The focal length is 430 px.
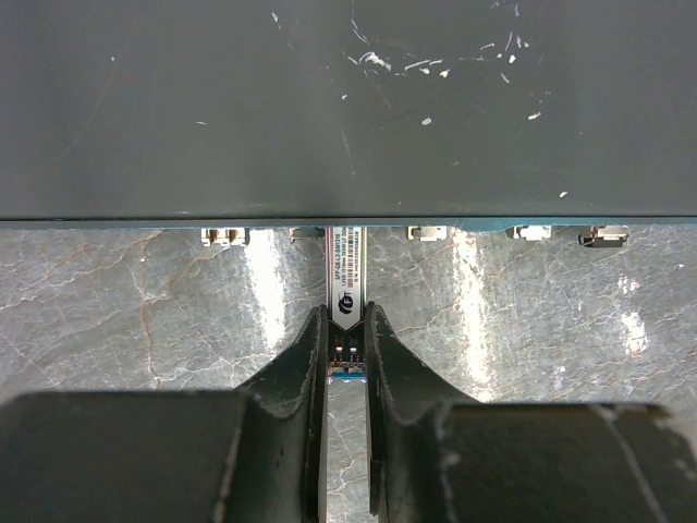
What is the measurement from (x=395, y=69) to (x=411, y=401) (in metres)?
0.091

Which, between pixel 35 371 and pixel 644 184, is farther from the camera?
pixel 35 371

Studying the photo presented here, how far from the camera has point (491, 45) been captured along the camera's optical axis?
4.69 inches

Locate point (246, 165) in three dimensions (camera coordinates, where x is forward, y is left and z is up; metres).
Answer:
(0.122, 0.031, 0.028)

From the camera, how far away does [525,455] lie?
0.031 meters

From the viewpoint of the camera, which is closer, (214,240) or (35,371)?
(214,240)

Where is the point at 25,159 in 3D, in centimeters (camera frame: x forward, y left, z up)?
(11.9, 9.3, 2.9)

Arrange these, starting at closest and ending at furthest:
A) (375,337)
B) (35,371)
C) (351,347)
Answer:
1. (375,337)
2. (351,347)
3. (35,371)

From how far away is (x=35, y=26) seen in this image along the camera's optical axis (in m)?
0.114

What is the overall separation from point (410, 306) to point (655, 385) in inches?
4.53

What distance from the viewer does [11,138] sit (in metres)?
0.118

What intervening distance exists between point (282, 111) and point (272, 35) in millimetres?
20

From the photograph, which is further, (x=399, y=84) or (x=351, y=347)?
(x=351, y=347)

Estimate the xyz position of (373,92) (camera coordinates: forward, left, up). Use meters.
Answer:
(0.120, -0.005, 0.048)

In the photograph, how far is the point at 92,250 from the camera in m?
0.167

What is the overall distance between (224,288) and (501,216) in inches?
4.26

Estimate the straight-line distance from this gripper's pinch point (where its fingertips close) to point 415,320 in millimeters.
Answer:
38

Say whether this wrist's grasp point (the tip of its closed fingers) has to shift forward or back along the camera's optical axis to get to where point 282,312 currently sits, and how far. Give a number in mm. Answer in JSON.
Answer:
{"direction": "forward", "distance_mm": 24}

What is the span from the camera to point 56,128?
0.388 ft

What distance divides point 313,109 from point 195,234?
0.077 metres

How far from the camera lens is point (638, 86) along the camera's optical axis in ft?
0.401

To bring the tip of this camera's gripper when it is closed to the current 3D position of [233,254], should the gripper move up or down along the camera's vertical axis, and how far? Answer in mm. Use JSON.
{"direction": "up", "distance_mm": 22}

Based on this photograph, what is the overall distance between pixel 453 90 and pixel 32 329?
0.602ft

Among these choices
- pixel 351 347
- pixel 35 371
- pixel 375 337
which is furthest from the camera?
pixel 35 371

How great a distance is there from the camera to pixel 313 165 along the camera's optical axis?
0.123 meters

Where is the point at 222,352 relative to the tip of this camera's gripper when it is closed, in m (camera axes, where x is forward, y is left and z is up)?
(0.026, 0.053, -0.018)

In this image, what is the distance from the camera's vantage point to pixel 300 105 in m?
0.120
